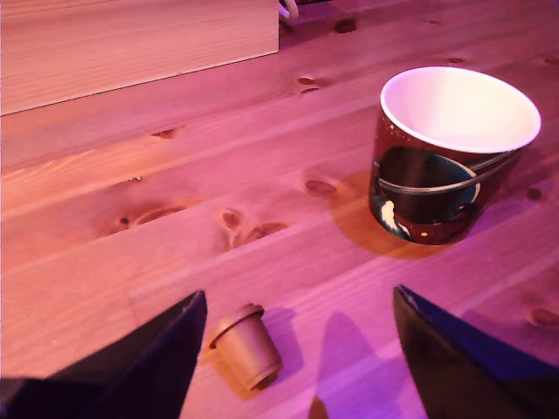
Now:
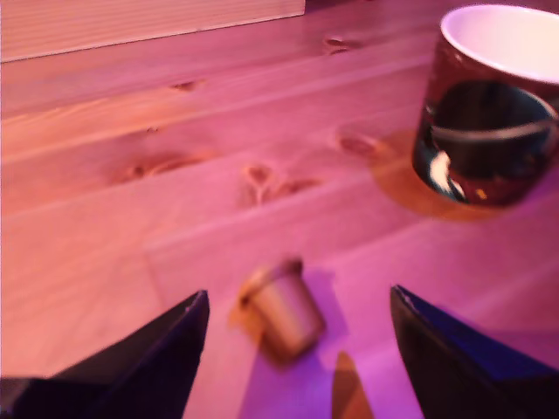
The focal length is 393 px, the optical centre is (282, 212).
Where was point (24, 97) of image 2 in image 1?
[20, 150]
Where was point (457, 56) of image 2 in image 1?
[391, 126]
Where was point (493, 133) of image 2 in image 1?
[425, 189]
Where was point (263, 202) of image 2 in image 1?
[235, 246]
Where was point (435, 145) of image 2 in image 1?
[382, 193]
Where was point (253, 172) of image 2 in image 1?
[227, 217]
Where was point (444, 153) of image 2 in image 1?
[390, 200]
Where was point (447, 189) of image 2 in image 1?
[396, 230]
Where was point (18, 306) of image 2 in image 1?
[23, 353]
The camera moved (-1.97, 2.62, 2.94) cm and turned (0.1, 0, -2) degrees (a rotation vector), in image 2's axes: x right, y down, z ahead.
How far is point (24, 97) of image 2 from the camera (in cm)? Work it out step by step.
In image 1: (20, 150)
Lens distortion: small
Without the rotation = (20, 150) rotated by (-0.1, 0, 2) degrees = (22, 142)
Parallax in y = 142 - 97 = 45 px
Pixels from centre = 142 - 212 = -70 px
Depth = (focal length * move down - pixels from centre * move ahead) / parallax = (393 * 2.62 - (-70) * 2.94) / 45 = (1029.66 - (-205.8)) / 45 = 1235.46 / 45 = 27.5 cm
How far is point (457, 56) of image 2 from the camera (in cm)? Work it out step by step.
In image 1: (391, 126)
Lens distortion: small
Without the rotation = (391, 126) rotated by (-0.1, 0, 2) degrees = (394, 131)
Parallax in y = 131 - 56 = 75 px
Pixels from centre = 131 - 212 = -81 px
Depth = (focal length * move down - pixels from centre * move ahead) / parallax = (393 * 2.62 - (-81) * 2.94) / 75 = (1029.66 - (-238.14)) / 75 = 1267.8 / 75 = 16.9 cm
